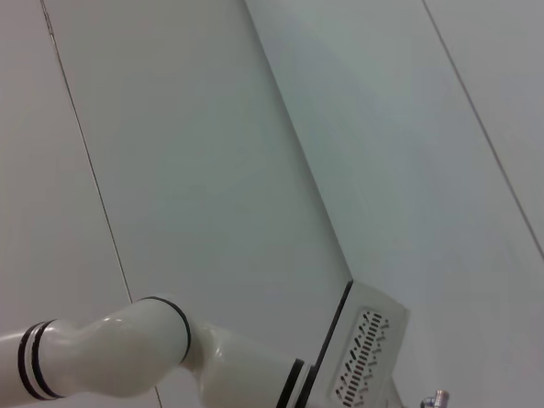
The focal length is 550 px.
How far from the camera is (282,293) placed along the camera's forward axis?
935 millimetres

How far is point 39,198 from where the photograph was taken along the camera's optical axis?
880 mm

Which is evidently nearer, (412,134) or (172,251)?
(412,134)

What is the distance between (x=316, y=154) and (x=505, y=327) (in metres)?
0.434

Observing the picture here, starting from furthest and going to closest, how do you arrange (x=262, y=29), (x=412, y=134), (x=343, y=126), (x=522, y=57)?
(x=262, y=29), (x=343, y=126), (x=412, y=134), (x=522, y=57)

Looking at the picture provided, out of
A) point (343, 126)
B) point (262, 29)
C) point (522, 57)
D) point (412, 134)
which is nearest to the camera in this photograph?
point (522, 57)

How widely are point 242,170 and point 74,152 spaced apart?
0.916ft

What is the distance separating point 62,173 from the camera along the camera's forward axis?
2.953ft

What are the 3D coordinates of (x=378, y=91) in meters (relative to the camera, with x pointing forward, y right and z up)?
(0.799, 0.153, 0.162)

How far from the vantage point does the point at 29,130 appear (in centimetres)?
90.6

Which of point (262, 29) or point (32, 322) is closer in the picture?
point (32, 322)

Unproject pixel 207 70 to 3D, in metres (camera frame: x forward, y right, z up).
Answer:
(1.015, -0.117, 0.245)

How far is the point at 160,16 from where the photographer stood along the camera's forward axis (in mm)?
1021

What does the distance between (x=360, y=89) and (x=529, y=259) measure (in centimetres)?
35.1

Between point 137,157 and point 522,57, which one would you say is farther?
point 137,157

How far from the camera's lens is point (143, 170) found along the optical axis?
36.77 inches

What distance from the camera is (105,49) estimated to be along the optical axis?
97.6 cm

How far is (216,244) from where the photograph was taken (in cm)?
93.0

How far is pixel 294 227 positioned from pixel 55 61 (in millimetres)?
496

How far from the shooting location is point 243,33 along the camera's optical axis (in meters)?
1.054

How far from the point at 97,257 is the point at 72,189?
11.9 centimetres

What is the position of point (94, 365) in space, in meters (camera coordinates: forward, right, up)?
(0.407, -0.129, -0.117)

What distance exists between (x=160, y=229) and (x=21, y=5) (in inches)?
18.04
